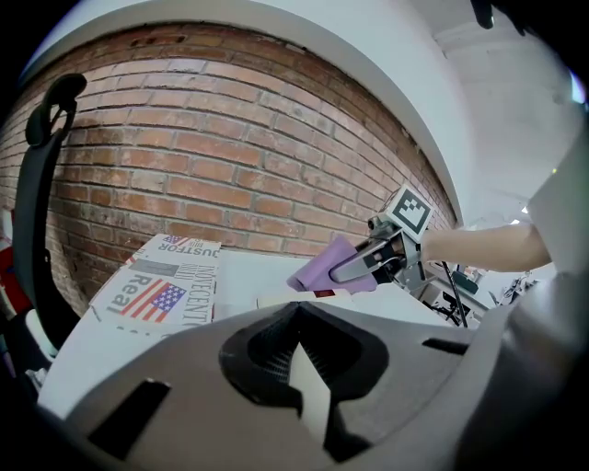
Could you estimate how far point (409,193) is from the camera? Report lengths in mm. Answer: About 170 millimetres.
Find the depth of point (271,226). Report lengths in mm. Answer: About 421 millimetres.
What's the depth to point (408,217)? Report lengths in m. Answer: About 0.166 metres.
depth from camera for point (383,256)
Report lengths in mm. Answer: About 189 millimetres.
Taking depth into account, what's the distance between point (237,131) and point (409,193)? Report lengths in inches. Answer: About 16.0 inches.
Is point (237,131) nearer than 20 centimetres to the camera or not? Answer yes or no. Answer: No.
